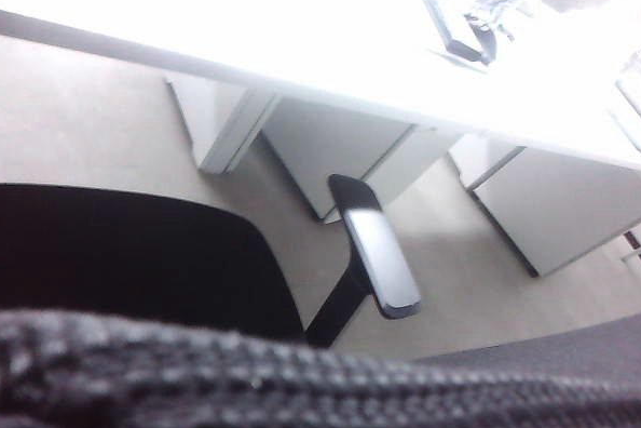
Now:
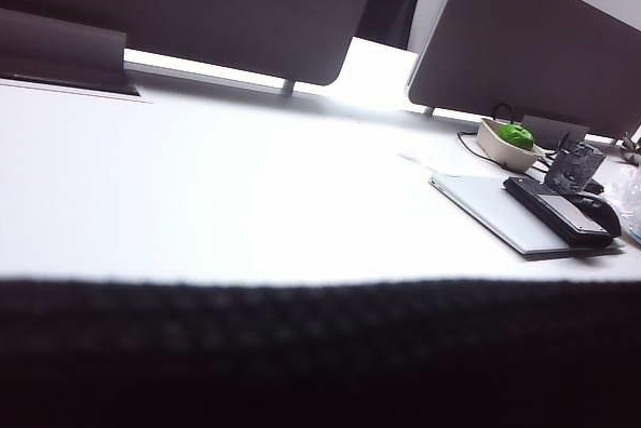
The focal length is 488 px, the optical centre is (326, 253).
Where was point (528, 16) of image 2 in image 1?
out of view
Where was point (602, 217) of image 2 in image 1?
[484, 39]
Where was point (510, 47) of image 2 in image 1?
out of view
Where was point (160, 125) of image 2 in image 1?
out of view
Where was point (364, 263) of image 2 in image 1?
out of view
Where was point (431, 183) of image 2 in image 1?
out of view
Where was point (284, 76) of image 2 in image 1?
out of view
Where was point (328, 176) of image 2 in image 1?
out of view
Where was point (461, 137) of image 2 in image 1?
out of view
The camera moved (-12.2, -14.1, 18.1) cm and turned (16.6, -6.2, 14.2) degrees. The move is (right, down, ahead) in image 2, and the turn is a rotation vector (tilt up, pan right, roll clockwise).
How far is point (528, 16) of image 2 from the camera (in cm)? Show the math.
Same point in image 1: out of view, so can't triangulate
Estimated depth ≈ 117.6 cm
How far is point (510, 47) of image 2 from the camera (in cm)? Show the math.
Same point in image 1: out of view, so can't triangulate
Estimated depth ≈ 121.7 cm
